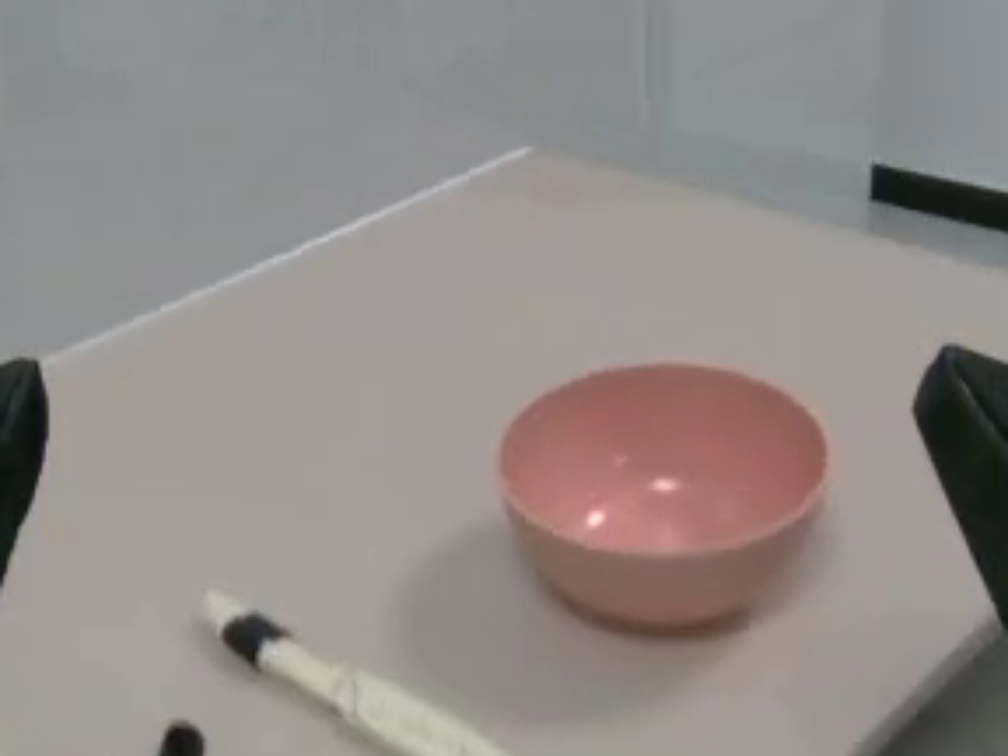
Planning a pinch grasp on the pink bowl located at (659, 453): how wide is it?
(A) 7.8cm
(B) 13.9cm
B

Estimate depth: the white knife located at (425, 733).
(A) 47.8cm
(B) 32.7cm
A

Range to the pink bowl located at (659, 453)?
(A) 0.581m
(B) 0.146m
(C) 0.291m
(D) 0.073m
A

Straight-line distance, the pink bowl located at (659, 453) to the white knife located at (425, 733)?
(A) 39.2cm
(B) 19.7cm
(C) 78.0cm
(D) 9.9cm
B

